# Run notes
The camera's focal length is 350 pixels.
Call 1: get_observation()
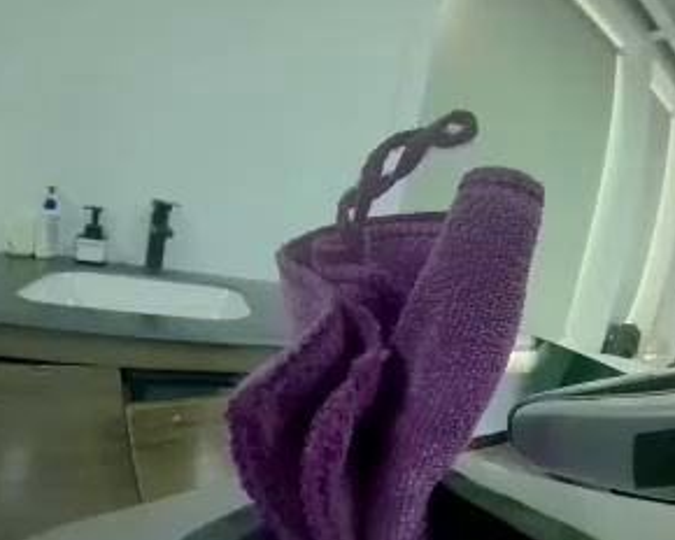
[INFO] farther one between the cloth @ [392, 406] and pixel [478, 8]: pixel [478, 8]
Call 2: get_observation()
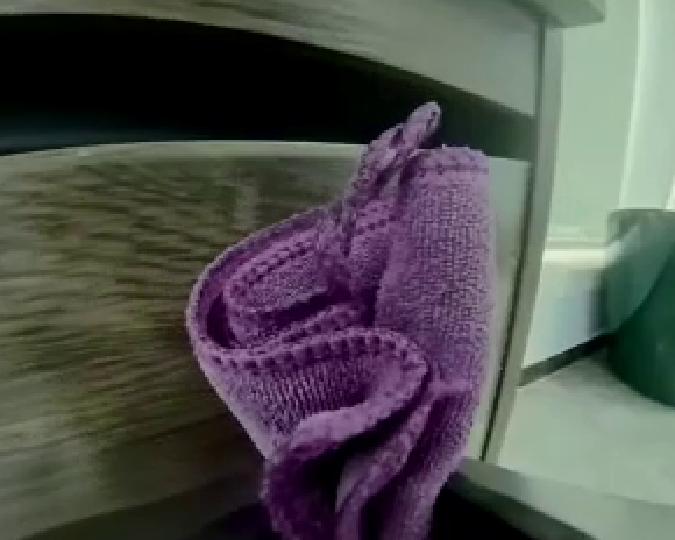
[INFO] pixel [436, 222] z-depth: 7.5 cm
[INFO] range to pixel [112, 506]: 9.1 cm
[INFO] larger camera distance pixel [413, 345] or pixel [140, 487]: pixel [140, 487]
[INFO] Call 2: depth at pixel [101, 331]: 8.2 cm
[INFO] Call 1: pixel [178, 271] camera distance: 93.2 cm
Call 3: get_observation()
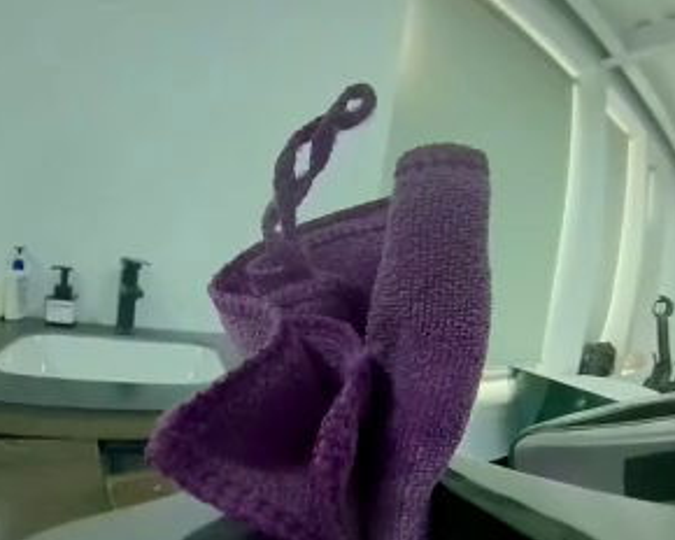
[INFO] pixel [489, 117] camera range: 160.6 cm
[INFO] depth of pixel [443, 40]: 140.8 cm
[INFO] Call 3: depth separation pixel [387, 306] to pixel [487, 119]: 152.2 cm
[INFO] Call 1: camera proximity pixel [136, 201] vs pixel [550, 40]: pixel [136, 201]
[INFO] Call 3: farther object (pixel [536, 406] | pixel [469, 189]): pixel [536, 406]
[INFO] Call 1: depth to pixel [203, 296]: 79.2 cm
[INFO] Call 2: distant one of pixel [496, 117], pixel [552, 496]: pixel [496, 117]
